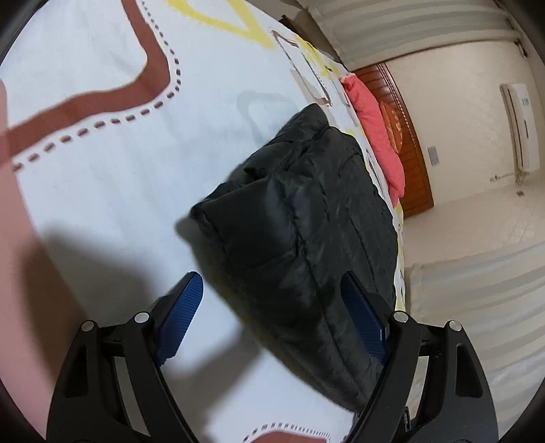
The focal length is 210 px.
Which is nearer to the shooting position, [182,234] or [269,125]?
[182,234]

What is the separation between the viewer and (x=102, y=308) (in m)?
0.071

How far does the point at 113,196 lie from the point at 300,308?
0.404ft

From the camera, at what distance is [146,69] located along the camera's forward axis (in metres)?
0.105

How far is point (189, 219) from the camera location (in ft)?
0.410

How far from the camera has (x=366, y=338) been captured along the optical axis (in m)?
0.077

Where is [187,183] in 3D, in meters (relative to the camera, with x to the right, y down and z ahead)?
(-0.055, -0.025, 0.128)

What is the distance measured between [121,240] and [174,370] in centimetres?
7.8

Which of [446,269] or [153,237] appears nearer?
[153,237]

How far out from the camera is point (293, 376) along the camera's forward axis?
0.157 metres

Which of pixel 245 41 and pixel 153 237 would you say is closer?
pixel 153 237

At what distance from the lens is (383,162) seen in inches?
43.97

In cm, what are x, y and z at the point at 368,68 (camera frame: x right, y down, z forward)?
(74.8, -119.5, 120.8)

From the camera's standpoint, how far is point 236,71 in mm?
191

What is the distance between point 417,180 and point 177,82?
191.5cm

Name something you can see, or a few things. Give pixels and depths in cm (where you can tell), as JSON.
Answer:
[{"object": "wall air conditioner", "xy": [521, 125]}, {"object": "reddish wooden headboard", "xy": [412, 149], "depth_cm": 140.2}, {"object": "bed", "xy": [102, 190], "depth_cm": 8.3}, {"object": "coral-pink pillow", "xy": [375, 129], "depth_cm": 108.1}, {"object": "black puffer jacket", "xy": [307, 224], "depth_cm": 12.5}]

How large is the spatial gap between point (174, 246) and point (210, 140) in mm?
84

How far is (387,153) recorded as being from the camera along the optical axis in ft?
3.685
